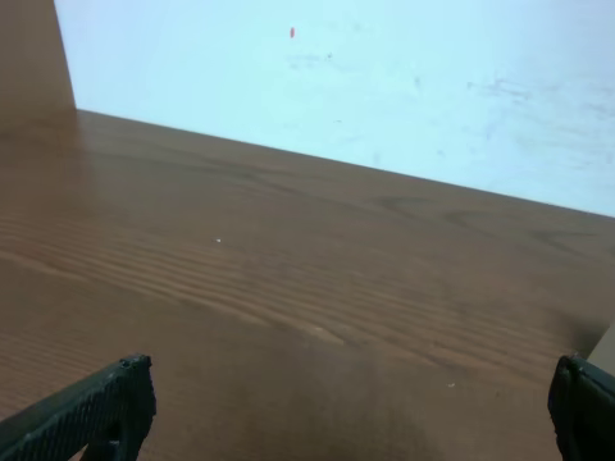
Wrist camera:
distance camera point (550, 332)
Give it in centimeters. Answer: The camera is 35.0 cm from point (550, 332).
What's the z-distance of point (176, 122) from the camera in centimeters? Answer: Its depth is about 66.4 cm.
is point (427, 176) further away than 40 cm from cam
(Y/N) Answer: Y
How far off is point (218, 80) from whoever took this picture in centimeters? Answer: I'd estimate 60.8 cm.
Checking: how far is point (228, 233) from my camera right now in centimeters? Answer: The camera is 43.9 cm from point (228, 233).
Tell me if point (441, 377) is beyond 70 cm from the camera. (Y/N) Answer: N
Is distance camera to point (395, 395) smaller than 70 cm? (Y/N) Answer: Y
